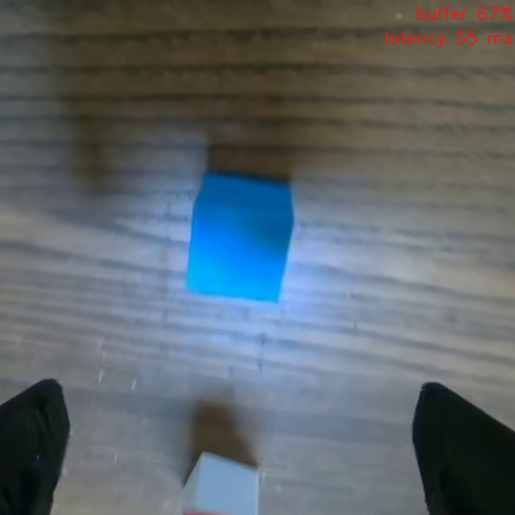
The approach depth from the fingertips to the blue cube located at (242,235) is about 3.8cm.
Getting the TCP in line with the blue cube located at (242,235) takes 0.1cm to the left and 2.2cm up.
